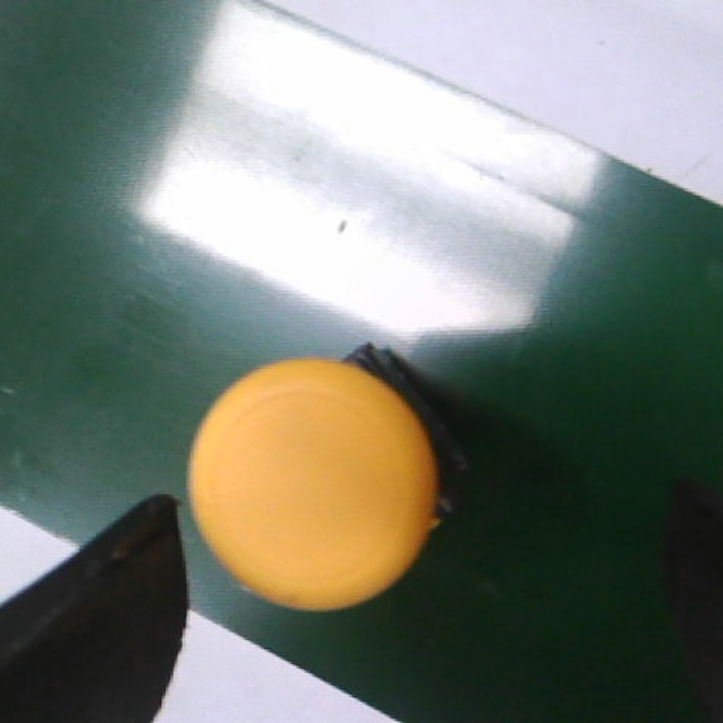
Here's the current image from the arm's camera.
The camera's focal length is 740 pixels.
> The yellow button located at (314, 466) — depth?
112 mm
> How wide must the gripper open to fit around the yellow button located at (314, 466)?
39 mm
